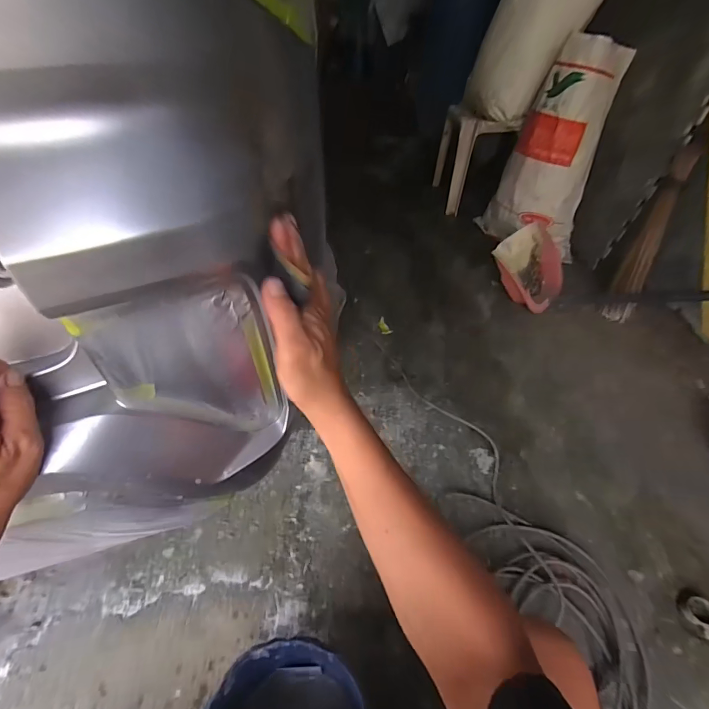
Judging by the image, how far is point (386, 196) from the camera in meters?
2.651

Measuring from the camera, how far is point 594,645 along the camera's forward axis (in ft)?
2.379

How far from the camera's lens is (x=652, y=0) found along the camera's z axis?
1.266 m

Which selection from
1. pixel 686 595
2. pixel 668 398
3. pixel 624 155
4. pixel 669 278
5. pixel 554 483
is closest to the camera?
pixel 686 595

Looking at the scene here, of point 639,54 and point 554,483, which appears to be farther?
point 639,54

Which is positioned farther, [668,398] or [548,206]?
[548,206]

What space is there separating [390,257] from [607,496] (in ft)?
3.664

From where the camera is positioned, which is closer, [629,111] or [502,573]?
[502,573]

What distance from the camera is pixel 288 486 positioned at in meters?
0.976

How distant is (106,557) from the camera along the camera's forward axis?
2.829ft

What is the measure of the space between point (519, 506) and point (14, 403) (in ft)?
3.177

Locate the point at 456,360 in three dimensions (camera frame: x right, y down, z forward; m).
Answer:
(0.315, 0.019, 1.237)

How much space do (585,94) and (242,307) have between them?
5.028ft

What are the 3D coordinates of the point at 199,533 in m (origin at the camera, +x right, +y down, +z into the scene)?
(-0.350, 0.404, 0.903)

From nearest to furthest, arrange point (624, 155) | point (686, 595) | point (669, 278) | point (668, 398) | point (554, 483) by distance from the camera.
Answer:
point (686, 595) → point (554, 483) → point (668, 398) → point (669, 278) → point (624, 155)

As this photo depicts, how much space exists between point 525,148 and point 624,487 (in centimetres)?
124.7

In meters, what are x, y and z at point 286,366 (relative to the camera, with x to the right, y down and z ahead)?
(-0.054, 0.009, 0.317)

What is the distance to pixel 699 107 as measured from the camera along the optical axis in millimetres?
1191

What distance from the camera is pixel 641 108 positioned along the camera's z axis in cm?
136.8

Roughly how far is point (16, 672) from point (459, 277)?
5.190ft

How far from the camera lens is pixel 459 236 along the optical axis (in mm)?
2084

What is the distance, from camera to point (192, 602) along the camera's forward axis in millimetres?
801

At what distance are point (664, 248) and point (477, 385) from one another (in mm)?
787
